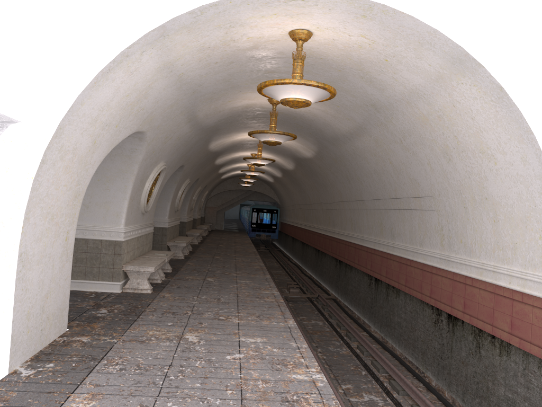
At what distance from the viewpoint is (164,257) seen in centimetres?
1063

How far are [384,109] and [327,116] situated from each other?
227 cm

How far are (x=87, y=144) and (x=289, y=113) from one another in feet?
19.7

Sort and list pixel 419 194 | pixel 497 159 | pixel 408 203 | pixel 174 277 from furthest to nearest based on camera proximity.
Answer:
1. pixel 174 277
2. pixel 408 203
3. pixel 419 194
4. pixel 497 159

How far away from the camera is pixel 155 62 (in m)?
5.47

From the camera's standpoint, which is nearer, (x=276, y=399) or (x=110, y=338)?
(x=276, y=399)

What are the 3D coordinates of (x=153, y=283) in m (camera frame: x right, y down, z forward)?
(-2.52, 1.72, 10.05)

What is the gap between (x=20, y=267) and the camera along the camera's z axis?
15.1 ft

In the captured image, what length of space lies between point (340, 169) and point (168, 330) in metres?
7.94

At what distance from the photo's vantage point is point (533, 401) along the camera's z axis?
550cm

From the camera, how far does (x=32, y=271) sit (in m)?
4.89

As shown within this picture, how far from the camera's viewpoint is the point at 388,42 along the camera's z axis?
563cm

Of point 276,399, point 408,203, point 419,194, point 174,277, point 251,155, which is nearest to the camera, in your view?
point 276,399

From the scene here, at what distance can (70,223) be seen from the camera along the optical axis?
19.2 feet

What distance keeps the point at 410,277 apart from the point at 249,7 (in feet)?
20.4

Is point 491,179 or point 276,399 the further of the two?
point 491,179

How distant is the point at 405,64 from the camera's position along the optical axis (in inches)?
234

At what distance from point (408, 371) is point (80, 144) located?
6831 millimetres

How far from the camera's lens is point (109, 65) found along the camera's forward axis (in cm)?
467

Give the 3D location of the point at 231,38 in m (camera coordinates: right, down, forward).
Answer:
(-0.50, -2.06, 5.88)

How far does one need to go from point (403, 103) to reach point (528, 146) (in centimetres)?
221

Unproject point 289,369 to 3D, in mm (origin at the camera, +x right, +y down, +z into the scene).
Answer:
(202, 1837, 5197)

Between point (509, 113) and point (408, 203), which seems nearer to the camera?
point (509, 113)
